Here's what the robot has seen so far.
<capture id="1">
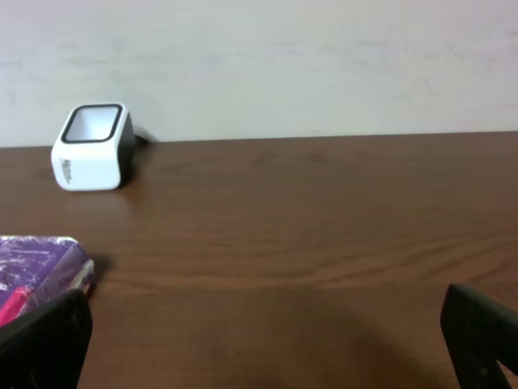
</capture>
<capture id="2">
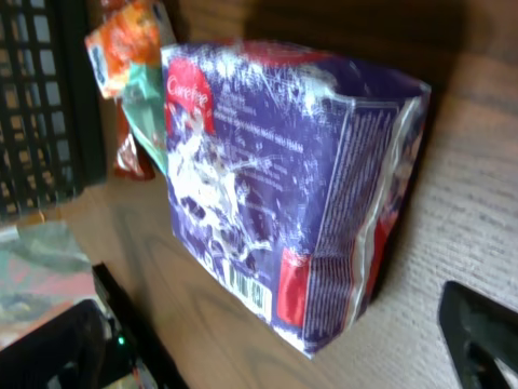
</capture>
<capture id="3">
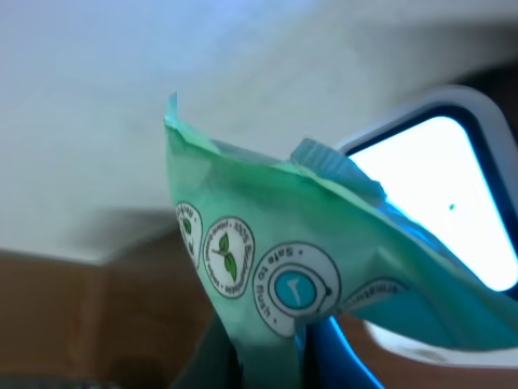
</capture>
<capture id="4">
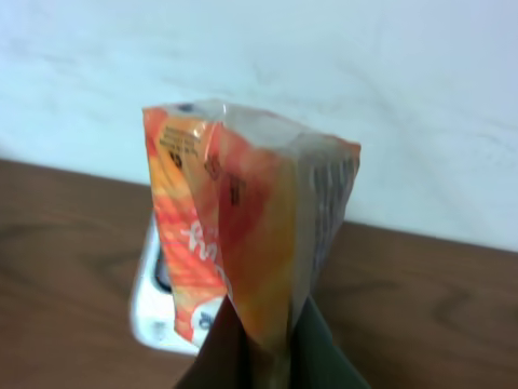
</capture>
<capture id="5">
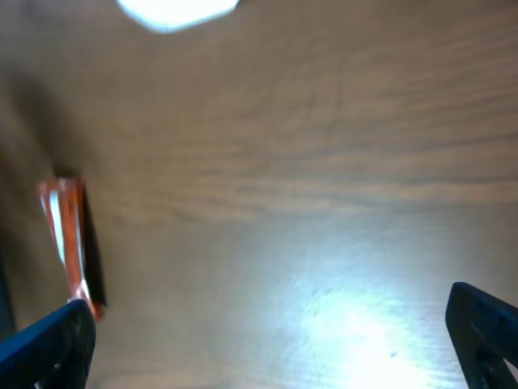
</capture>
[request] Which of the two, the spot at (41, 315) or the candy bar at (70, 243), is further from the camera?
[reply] the spot at (41, 315)
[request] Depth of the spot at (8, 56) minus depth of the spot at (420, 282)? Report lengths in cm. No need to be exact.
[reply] about 13 cm
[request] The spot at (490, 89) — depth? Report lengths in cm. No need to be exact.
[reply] about 25 cm
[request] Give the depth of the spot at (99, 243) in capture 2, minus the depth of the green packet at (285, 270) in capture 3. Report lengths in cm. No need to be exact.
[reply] 59 cm
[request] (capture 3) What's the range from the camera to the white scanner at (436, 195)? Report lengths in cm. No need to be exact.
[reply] about 15 cm
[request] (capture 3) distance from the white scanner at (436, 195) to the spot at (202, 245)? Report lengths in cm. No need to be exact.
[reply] about 12 cm
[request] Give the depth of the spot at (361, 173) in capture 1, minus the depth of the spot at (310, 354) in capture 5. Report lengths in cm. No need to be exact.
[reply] 17 cm
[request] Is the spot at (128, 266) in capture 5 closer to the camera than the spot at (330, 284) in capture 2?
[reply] no
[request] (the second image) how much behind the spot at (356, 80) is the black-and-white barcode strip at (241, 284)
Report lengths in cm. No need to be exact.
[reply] about 5 cm
